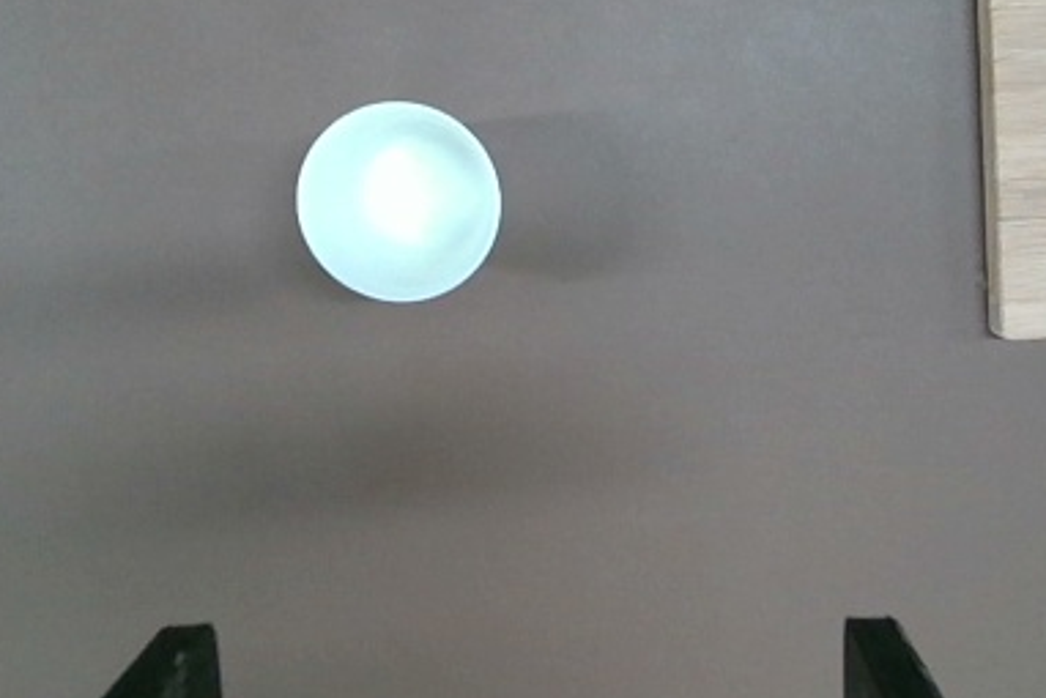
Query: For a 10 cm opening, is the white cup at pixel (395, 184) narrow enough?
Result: yes
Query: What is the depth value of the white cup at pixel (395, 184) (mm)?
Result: The white cup at pixel (395, 184) sits about 437 mm away.
